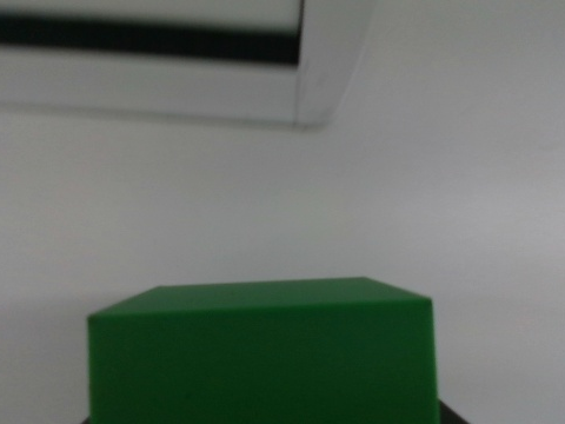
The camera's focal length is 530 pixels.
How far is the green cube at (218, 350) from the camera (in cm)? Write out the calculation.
True size ≈ 6.9 cm
Edges: (90, 350), (433, 350)
Size in pixels = 433 − 90 = 343 px
Distance from the camera = focal length × true size ÷ size in pixels = 530 × 6.9 ÷ 343 = 10.7 cm
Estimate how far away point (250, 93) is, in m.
0.171
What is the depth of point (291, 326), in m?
0.102
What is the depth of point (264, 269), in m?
0.170
